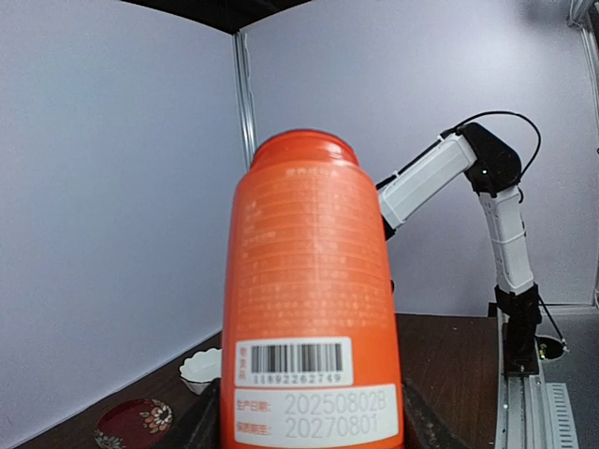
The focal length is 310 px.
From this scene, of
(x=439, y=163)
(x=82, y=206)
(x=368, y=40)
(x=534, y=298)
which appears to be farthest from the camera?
(x=368, y=40)

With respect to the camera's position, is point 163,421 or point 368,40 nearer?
point 163,421

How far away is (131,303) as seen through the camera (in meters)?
0.643

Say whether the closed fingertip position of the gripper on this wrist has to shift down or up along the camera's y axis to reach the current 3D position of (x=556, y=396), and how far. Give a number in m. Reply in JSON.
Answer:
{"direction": "down", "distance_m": 0.215}

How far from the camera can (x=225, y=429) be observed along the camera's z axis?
0.066 m

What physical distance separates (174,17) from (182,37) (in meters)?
0.075

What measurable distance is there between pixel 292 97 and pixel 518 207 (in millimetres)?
726

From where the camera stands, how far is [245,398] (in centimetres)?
6.4

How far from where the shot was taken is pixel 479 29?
0.599m

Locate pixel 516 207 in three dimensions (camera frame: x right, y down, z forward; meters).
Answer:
(0.339, -0.044, 0.438)

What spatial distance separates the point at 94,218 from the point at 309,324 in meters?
0.693

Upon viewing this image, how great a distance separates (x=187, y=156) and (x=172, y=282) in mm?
343

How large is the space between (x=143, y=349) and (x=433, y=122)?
911 mm

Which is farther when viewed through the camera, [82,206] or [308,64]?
[308,64]

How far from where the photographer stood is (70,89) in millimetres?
508

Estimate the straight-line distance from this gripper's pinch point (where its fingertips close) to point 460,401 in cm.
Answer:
47.9

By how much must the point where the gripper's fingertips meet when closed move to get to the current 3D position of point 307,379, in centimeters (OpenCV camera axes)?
(-0.1, -2.2, -3.1)

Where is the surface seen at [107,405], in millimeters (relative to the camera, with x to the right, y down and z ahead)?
(-417, 355, 496)

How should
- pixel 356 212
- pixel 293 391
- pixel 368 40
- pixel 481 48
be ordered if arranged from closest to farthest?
pixel 293 391, pixel 356 212, pixel 481 48, pixel 368 40

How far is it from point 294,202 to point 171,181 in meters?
0.781

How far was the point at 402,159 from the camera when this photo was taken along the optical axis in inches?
31.03

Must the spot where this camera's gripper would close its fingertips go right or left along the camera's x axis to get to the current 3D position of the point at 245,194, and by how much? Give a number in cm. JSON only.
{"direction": "left", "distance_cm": 2.0}

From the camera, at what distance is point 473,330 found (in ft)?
2.117

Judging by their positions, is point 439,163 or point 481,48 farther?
point 481,48

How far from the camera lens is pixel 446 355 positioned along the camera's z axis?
573mm

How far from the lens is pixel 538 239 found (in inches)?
25.25

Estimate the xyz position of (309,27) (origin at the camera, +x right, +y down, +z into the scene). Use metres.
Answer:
(0.003, -0.639, 0.834)
